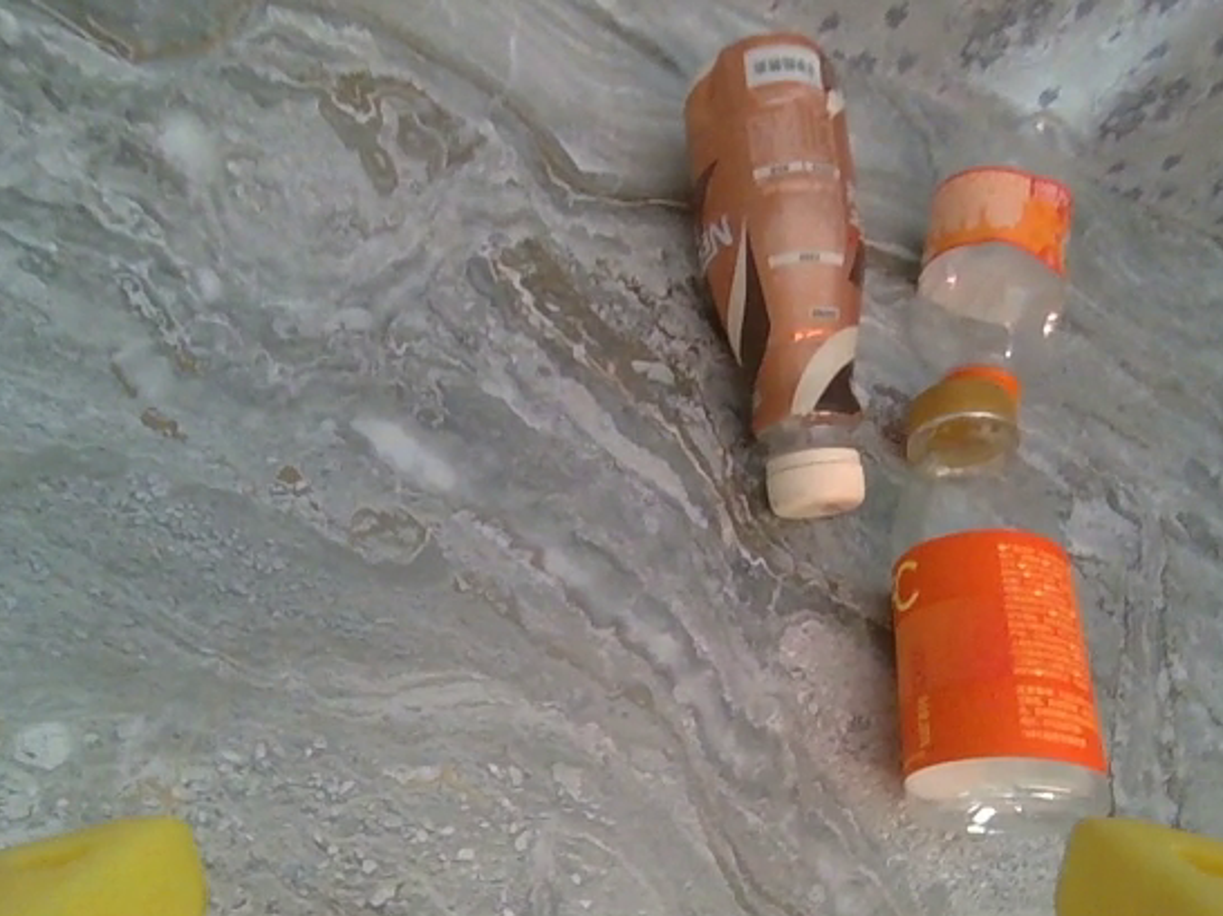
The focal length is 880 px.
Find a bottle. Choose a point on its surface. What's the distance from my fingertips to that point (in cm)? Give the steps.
Where the fingertips would meet: pixel (628, 869), depth ≈ 9.3 cm
Bottle: pixel (771, 162), depth ≈ 29.2 cm
Forward = object depth - fingertip depth = 29.2 - 9.3 = 19.9 cm
Right of the fingertips ≈ 5.1 cm
Down from the fingertips ≈ -16.1 cm
Straight-line distance = sqrt(forward^2 + right^2 + down^2) = sqrt(19.9^2 + 5.1^2 + (-16.1)^2) = 26.1 cm
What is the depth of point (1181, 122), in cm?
51.6
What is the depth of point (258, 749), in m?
0.210
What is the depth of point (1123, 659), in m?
0.377
